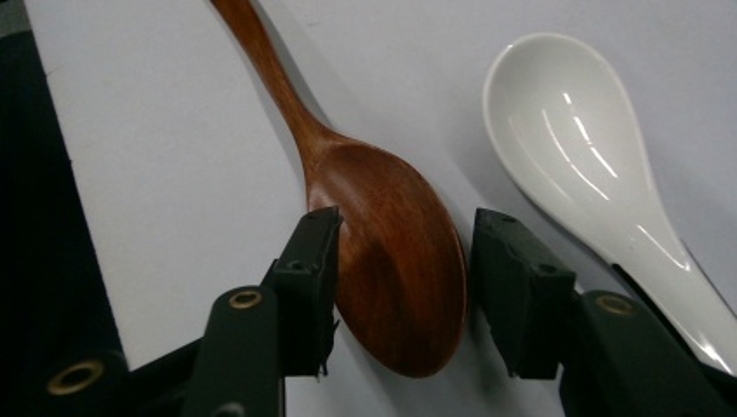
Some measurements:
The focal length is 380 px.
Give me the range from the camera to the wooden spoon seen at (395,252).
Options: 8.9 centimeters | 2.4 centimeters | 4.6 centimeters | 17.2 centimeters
8.9 centimeters

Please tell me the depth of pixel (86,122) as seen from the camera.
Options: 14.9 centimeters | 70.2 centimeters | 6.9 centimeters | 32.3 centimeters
14.9 centimeters

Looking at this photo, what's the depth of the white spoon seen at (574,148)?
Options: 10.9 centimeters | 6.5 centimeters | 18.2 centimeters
10.9 centimeters

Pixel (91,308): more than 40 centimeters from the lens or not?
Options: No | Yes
No

